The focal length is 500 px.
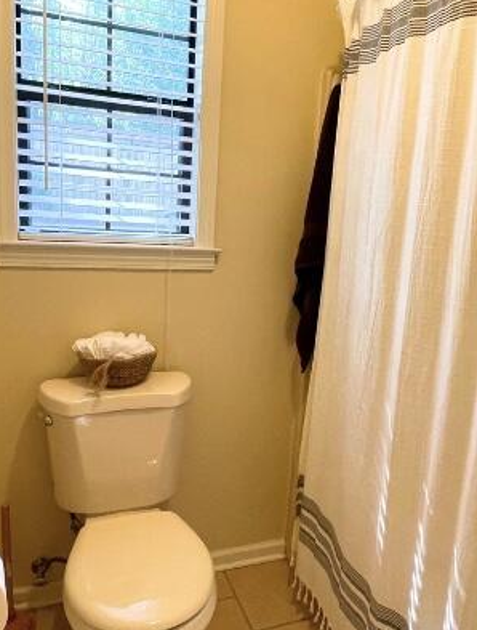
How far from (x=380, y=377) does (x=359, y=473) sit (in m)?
0.29

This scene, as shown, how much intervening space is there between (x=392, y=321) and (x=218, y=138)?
0.84m

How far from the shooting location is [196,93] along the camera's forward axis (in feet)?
5.28

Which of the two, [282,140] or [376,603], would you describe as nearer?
[376,603]

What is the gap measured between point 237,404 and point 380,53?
124 centimetres

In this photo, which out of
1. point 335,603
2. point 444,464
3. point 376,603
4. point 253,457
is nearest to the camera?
point 444,464

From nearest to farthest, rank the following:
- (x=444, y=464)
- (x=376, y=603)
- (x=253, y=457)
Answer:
(x=444, y=464) → (x=376, y=603) → (x=253, y=457)

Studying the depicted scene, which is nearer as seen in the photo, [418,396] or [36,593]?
[418,396]

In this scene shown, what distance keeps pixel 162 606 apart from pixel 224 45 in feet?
5.25

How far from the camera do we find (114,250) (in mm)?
1608

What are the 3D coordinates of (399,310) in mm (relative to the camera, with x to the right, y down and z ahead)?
(401, -13, 1210)

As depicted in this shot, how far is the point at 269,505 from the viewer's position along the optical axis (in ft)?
6.56

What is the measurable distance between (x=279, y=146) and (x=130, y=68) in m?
0.53

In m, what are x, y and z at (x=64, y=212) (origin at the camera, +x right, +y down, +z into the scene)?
(-0.53, -0.32, 1.57)

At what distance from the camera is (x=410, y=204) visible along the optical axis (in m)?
1.18

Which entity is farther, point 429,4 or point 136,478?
point 136,478

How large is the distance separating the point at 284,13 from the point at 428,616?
1788mm

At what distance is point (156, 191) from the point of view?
164cm

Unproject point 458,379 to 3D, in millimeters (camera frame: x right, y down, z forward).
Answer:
(466, 134, 1024)

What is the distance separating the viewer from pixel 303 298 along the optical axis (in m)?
1.77

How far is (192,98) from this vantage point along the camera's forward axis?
1.61 metres

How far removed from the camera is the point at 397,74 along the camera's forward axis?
4.08ft

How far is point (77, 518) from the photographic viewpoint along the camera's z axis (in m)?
1.64
